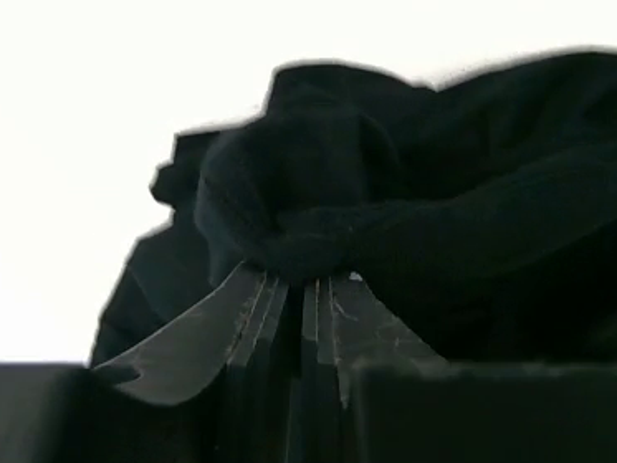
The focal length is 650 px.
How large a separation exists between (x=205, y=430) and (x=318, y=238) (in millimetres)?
64

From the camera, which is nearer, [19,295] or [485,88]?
[485,88]

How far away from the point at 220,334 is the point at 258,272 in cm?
3.1

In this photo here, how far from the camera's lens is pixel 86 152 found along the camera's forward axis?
1.000ft

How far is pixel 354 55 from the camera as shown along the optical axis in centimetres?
27.7

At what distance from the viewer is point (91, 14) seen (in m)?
0.287

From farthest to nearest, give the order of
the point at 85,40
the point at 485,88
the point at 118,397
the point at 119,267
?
the point at 119,267 → the point at 85,40 → the point at 485,88 → the point at 118,397

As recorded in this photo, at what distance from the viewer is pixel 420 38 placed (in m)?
0.272

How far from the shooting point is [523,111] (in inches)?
9.63

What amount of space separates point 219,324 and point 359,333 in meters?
0.020

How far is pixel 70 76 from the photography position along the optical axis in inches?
11.66

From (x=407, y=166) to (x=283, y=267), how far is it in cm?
13.1

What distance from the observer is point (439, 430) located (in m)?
0.035

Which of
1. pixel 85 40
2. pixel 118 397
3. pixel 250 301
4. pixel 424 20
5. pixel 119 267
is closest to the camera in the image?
pixel 118 397

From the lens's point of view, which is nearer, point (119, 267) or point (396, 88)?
point (396, 88)

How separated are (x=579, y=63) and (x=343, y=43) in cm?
9.8

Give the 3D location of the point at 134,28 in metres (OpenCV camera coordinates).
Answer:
(-0.078, -0.091, 0.286)

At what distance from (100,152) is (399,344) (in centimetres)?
24.9

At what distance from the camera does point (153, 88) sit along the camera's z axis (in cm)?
29.3

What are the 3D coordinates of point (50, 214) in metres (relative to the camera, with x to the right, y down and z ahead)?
(-0.125, -0.009, 0.315)

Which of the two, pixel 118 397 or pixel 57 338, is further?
pixel 57 338

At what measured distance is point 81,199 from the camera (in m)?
0.311

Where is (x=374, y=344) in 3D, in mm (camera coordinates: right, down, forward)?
(9, 15, 86)
